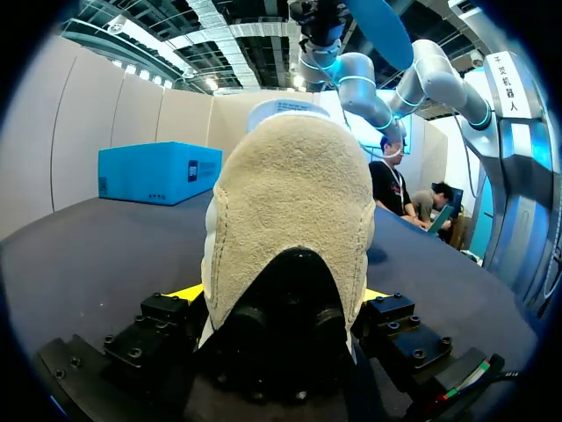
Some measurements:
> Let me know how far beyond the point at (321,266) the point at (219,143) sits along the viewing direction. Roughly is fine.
242 cm.
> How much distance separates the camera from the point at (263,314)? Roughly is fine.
6 cm or so.
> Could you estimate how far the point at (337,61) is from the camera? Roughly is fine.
Maybe 33 cm.
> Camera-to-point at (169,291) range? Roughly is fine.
About 12 cm.
